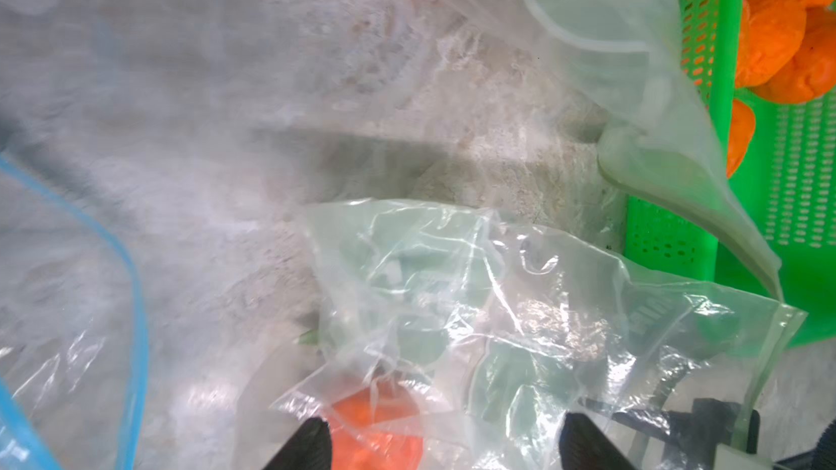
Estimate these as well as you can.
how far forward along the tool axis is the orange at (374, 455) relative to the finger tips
6.3 centimetres
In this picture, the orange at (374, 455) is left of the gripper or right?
Left
